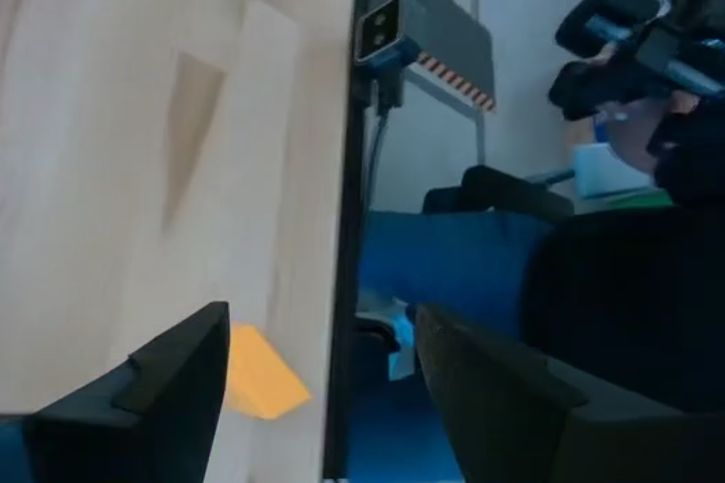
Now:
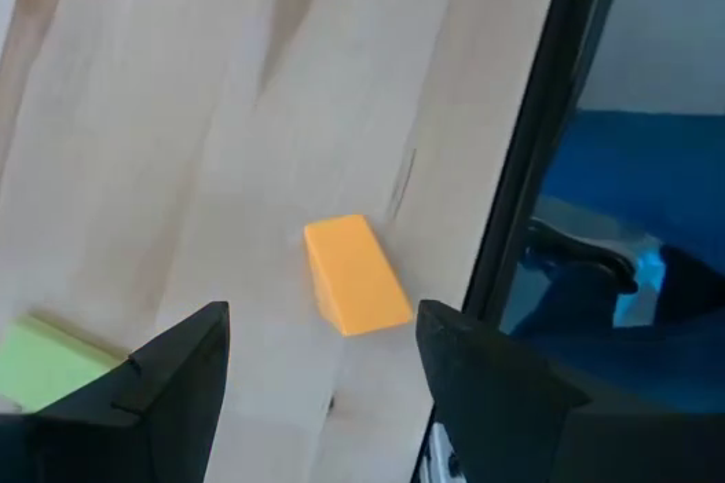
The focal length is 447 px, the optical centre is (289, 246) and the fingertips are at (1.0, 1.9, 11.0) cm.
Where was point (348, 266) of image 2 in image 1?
[254, 365]
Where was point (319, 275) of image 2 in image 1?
[232, 376]
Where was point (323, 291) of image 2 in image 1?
[235, 387]
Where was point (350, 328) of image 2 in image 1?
[269, 411]
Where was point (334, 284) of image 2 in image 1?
[249, 380]
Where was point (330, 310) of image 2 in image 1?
[246, 400]
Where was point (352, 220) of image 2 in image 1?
[248, 329]
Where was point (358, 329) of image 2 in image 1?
[275, 411]
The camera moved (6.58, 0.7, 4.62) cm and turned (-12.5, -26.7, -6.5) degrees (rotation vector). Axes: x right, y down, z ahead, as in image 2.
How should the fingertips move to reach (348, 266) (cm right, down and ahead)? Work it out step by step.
Same point in image 1: (254, 365)
Lens distortion: small
Corrected for the turn = (254, 365) rotated by (12.5, 26.7, 6.5) degrees = (461, 275)
Parallax in x = 461 - 348 = 113 px
Pixels from centre = 461 - 289 = 172 px
Depth = (focal length · move right - pixels from centre · move ahead) / parallax = (447 · 6.58 - 172 · 4.62) / 113 = (2941.26 - 794.64) / 113 = 2146.62 / 113 = 19.0 cm
Right of the camera = (x - centre x) · depth / focal length = (348 - 289) · 19.0 / 447 = 2.5 cm
Down from the camera = (y - centre y) · depth / focal length = (266 - 246) · 19.0 / 447 = 0.9 cm
Offset = (right, down, depth) - fingertips = (2.5, 0.9, 19.0) - (1.0, 1.9, 11.0) = (1.5, -1.0, 8.0) cm
Is that point where the fingertips would close? no
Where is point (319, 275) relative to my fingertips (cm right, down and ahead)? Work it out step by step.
Same point in image 1: (232, 376)
Lens distortion: small
Corrected for the turn = (232, 376) rotated by (12.5, 26.7, 6.5) degrees = (436, 282)
Parallax in x = 436 - 319 = 117 px
Pixels from centre = 436 - 289 = 147 px
Depth = (focal length · move right - pixels from centre · move ahead) / parallax = (447 · 6.58 - 147 · 4.62) / 117 = (2941.26 - 679.14) / 117 = 2262.12 / 117 = 19.3 cm
Right of the camera = (x - centre x) · depth / focal length = (319 - 289) · 19.3 / 447 = 1.3 cm
Down from the camera = (y - centre y) · depth / focal length = (275 - 246) · 19.3 / 447 = 1.3 cm
Offset = (right, down, depth) - fingertips = (1.3, 1.3, 19.3) - (1.0, 1.9, 11.0) = (0.3, -0.6, 8.3) cm
Is that point where the fingertips would close? no
